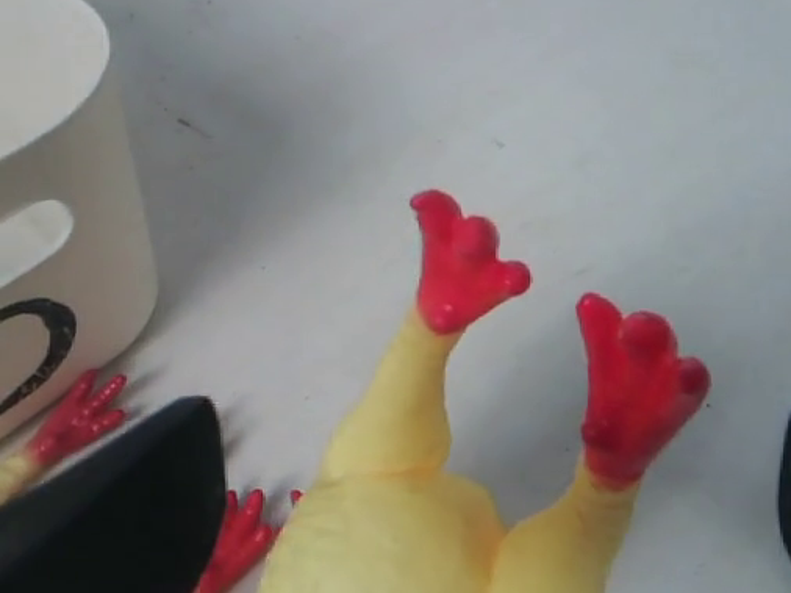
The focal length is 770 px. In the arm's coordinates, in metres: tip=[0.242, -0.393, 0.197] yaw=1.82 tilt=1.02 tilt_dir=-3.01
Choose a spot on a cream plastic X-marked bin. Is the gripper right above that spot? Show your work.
Cream plastic X-marked bin: at (78, 274)
Going straight down, the gripper lands at: (436, 591)
Gap right in the image ≈ -0.131 m
Gap up in the image ≈ 0.119 m
Image right, in the arm's axes = (cos(yaw), sin(yaw)) = (cos(1.82), sin(1.82)) = (-0.247, 0.969)
Image up, in the arm's axes = (-sin(yaw), cos(yaw)) = (-0.969, -0.247)
Move = gap right × image right + gap up × image up = -0.131 × (-0.247, 0.969) + 0.119 × (-0.969, -0.247) = (-0.083, -0.156) m
Target = tip + move = (0.242, -0.393) + (-0.083, -0.156) = (0.159, -0.549) m
Distance to move = √((-0.083)² + (-0.156)²) = 0.177 m
Lined up (within 0.02 m)? 0.177 ≥ 0.02, so no
